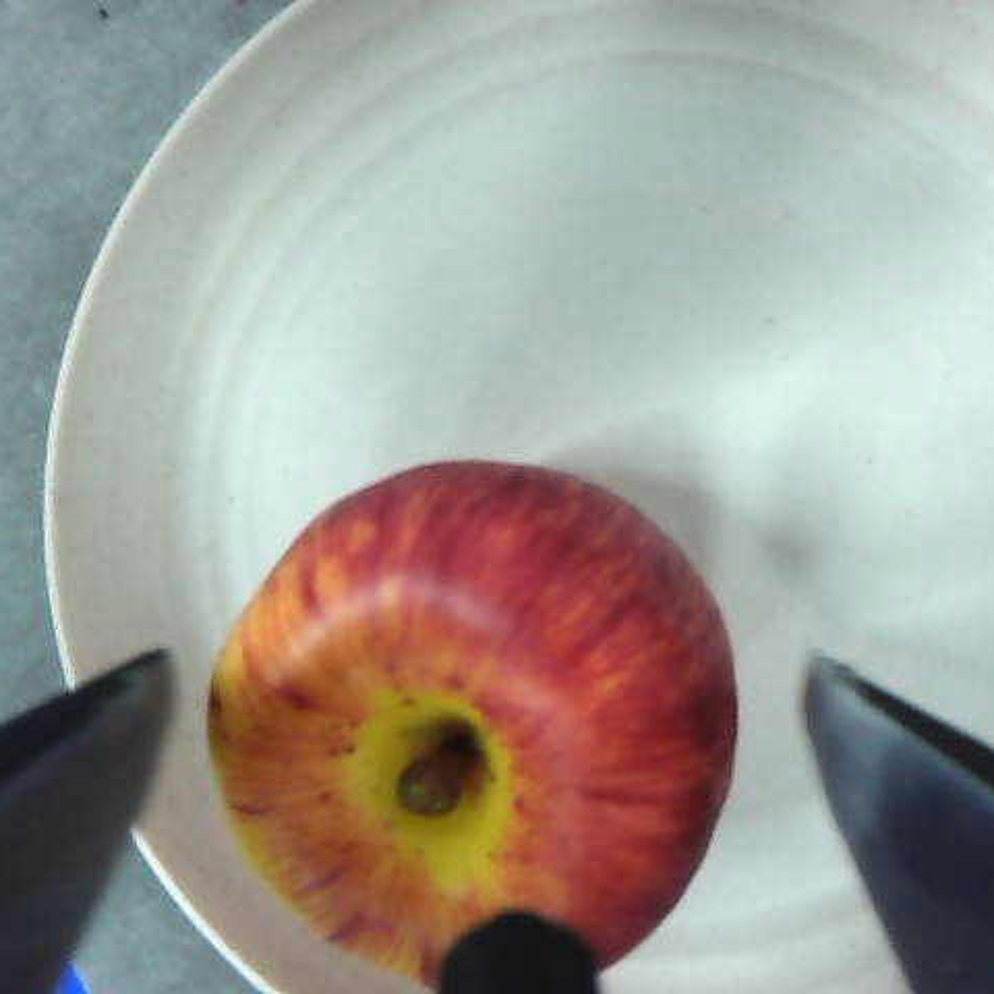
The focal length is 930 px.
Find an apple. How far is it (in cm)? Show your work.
Position in the image: (475, 682)
Edge pixels: (212, 746), (733, 691)
Apparent size = √((733 - 212)² + (746 - 691)²) = 524 px
Physical size ≈ 6.5 cm
Distance from the camera = focal length · physical size / apparent size = 930 · 6.5 / 524 = 11.5 cm
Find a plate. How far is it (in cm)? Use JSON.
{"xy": [787, 270], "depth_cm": 16.4}
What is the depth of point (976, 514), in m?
0.154
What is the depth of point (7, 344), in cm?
20.7
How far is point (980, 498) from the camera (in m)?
0.154
